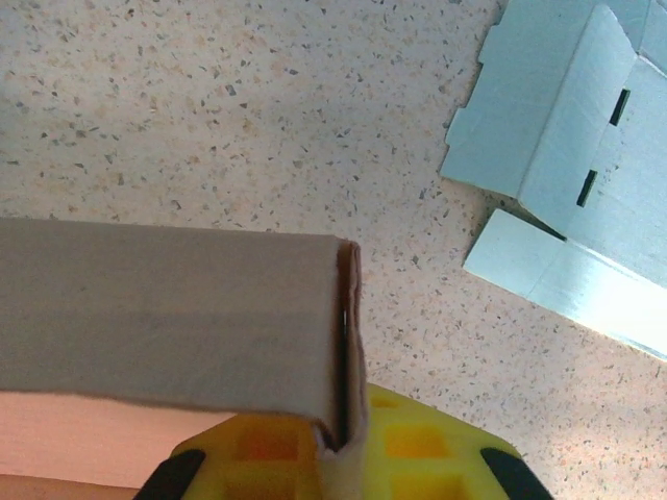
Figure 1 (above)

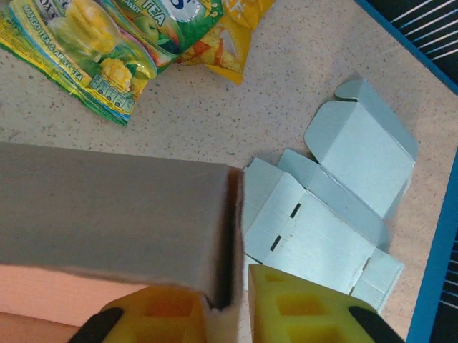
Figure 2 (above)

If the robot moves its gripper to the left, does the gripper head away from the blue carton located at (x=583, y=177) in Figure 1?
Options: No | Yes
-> Yes
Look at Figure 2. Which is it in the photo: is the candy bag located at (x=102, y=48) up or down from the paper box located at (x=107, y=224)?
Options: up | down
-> up
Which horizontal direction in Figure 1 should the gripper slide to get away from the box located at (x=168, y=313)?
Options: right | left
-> right
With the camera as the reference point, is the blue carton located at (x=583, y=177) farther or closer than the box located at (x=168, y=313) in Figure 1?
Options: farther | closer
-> farther
